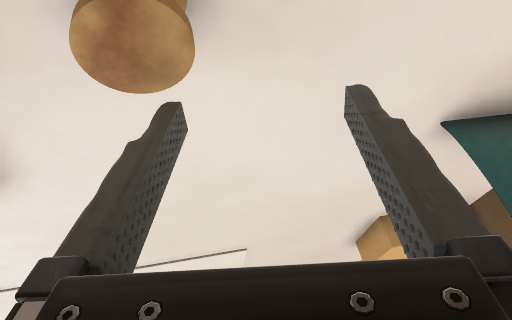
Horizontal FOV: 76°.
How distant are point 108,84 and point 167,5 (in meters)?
0.054

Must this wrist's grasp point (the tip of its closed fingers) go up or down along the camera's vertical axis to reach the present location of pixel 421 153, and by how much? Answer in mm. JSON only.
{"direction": "down", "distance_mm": 24}

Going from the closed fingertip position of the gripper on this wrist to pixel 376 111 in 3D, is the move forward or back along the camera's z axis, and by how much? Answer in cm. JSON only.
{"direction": "back", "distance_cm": 3.4}

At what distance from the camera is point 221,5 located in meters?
0.205

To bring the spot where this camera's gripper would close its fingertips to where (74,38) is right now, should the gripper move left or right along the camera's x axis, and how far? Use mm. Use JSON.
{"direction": "left", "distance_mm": 84}

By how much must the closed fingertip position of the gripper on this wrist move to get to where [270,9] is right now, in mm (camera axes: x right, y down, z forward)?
(6, -72, 48)

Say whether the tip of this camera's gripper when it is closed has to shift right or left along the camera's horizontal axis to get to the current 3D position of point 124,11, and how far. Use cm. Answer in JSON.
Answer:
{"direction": "left", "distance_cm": 5.9}

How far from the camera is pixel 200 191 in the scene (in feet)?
1.283

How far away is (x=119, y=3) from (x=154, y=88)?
0.159ft

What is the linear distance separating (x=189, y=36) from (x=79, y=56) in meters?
0.052

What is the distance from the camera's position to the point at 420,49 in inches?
10.66

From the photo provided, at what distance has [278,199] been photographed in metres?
0.452

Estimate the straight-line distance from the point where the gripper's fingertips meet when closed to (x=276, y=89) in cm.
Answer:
11.5

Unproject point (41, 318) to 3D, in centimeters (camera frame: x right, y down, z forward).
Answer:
(-3.9, 2.9, 5.9)

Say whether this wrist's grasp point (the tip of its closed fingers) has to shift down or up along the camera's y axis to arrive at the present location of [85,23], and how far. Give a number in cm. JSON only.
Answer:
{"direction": "up", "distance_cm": 3.2}

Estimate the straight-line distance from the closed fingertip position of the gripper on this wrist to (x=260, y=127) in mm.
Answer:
147

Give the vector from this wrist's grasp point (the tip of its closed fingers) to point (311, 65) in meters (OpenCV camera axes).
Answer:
(0.041, -0.049, 0.095)

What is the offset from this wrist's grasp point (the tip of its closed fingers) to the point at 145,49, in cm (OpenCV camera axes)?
(-5.6, -2.6, -1.1)

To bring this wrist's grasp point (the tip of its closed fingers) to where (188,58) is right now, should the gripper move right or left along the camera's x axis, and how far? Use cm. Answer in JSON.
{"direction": "left", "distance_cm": 3.8}

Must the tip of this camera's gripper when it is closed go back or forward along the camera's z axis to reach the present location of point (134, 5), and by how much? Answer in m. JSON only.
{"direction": "back", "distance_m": 0.028}
